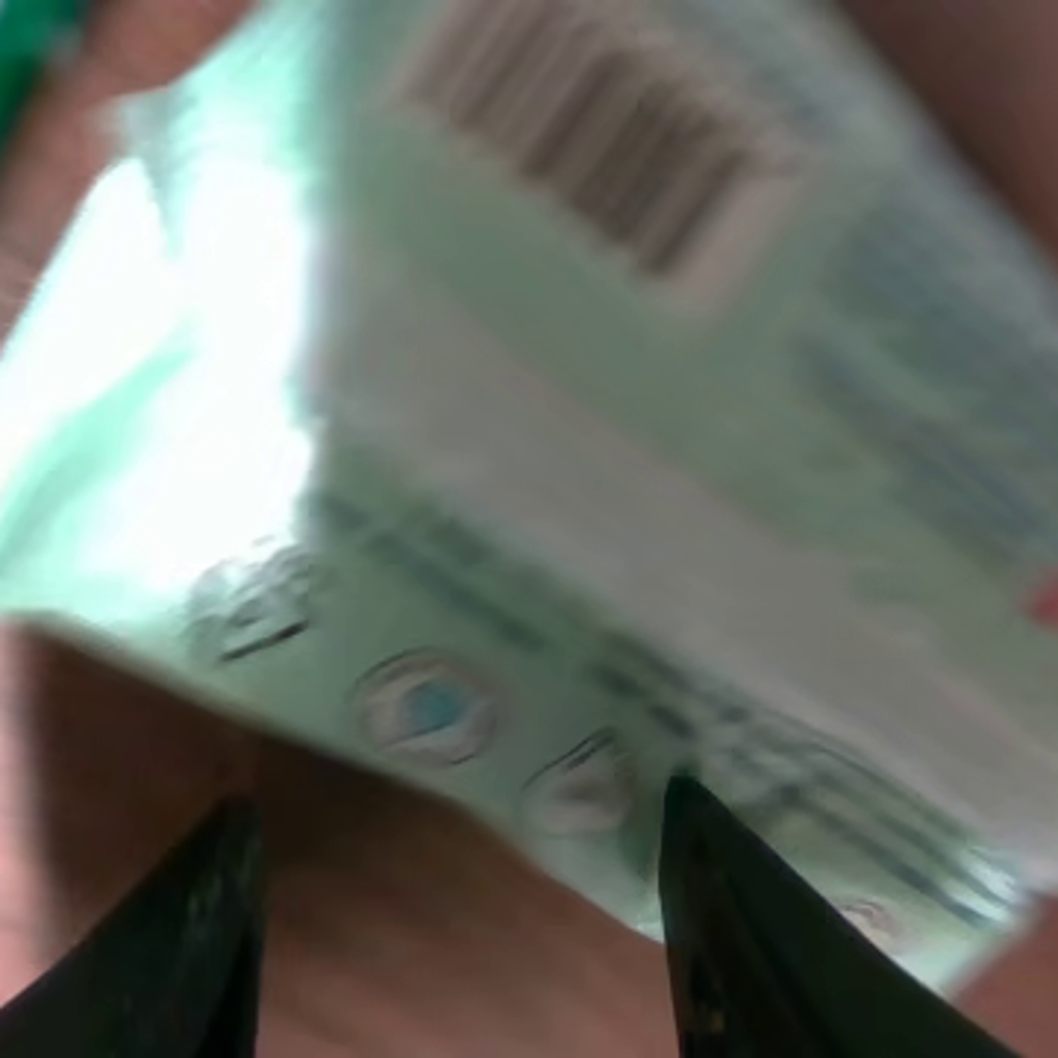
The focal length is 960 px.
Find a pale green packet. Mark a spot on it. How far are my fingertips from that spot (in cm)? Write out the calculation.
Where the fingertips would meet: pixel (439, 875), depth ~ 9.5 cm
Pale green packet: pixel (721, 368), depth ~ 10.1 cm
Forward = object depth - fingertip depth = 10.1 - 9.5 = 0.6 cm
Right of the fingertips ~ 3.0 cm
Down from the fingertips ~ -5.1 cm
Total distance = sqrt(forward**2 + right**2 + down**2) = sqrt(0.6**2 + 3.0**2 + (-5.1)**2) = 5.9 cm
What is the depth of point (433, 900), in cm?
10.8
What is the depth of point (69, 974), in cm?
6.2
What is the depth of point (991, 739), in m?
0.124
